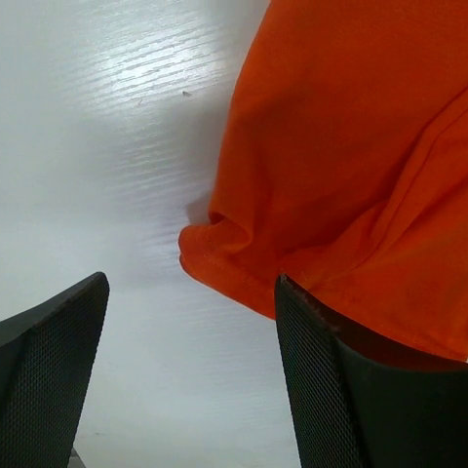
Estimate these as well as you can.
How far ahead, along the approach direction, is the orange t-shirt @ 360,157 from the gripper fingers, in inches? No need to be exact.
approximately 2 inches

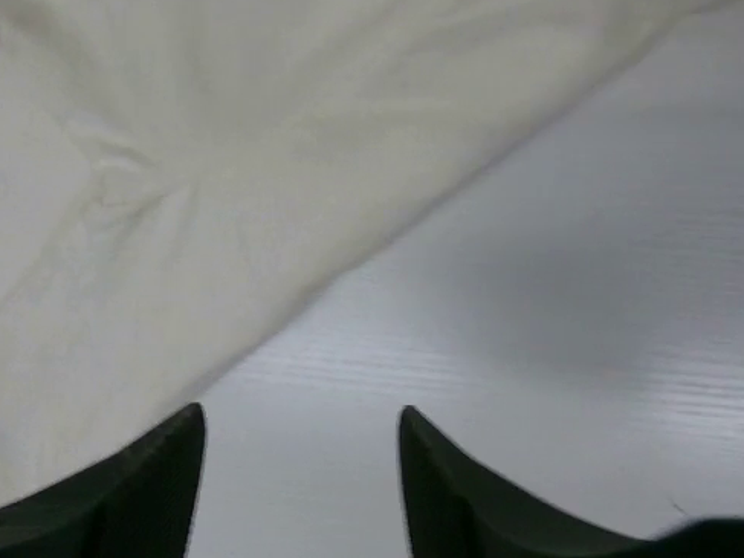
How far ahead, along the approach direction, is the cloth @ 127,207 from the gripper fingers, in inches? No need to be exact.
approximately 6 inches

